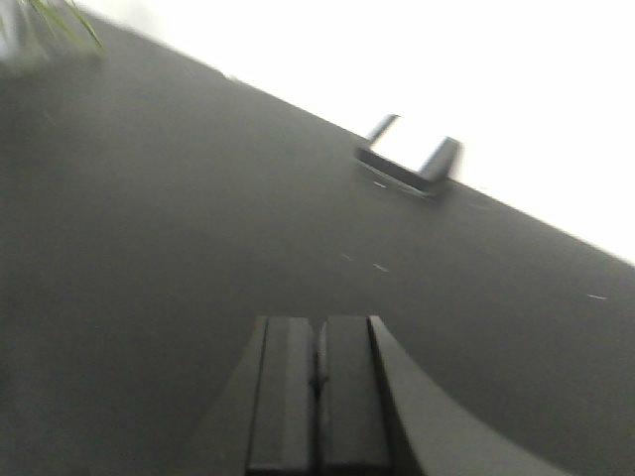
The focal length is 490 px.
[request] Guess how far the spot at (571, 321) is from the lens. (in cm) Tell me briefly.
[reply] From the viewpoint of this photo, the spot at (571, 321) is 59.3 cm away.
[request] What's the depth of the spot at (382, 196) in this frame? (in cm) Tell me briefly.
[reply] The spot at (382, 196) appears at a camera distance of 76.4 cm.
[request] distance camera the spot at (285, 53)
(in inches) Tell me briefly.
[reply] The spot at (285, 53) sits 38.6 in from the camera.
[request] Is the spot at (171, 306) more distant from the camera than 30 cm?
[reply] yes
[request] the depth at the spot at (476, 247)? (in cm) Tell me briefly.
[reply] The spot at (476, 247) appears at a camera distance of 69.1 cm.
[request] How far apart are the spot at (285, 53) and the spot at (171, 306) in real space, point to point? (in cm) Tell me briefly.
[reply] The real-world distance between the spot at (285, 53) and the spot at (171, 306) is approximately 64.0 cm.
